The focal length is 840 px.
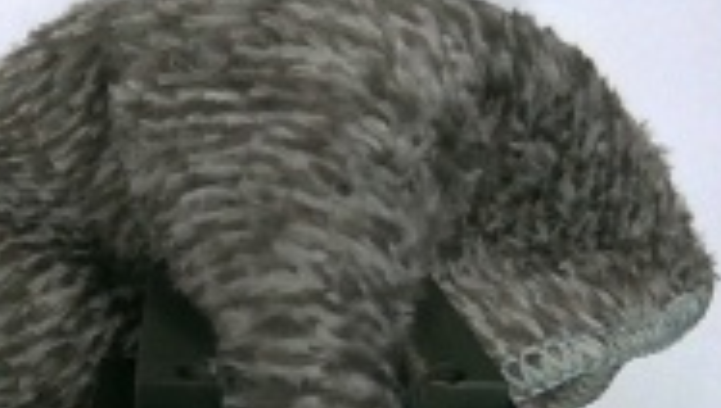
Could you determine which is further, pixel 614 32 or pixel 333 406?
pixel 614 32

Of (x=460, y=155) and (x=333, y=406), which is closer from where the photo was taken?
(x=333, y=406)

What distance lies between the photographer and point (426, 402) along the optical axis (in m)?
0.078

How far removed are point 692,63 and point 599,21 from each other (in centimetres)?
2.6

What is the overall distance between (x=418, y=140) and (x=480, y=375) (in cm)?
2.5

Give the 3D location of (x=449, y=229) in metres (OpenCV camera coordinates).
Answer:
(0.010, 0.003, 0.102)

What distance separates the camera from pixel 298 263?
0.261 ft

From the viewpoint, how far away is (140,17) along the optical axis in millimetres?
90

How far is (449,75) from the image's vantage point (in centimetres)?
9.3

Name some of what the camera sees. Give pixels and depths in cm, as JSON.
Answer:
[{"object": "grey fuzzy cloth", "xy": [298, 159], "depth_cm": 8.3}]

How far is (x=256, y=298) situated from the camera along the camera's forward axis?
0.078 metres

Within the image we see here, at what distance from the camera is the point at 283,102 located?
0.086 m

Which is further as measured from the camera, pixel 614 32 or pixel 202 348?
pixel 614 32

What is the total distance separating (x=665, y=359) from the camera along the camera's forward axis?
0.204 metres

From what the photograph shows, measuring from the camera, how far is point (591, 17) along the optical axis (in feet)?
0.765

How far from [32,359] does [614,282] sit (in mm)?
72

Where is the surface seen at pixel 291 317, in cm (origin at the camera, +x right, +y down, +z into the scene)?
(-0.7, 1.1, 7.7)

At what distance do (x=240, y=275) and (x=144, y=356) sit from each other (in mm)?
12
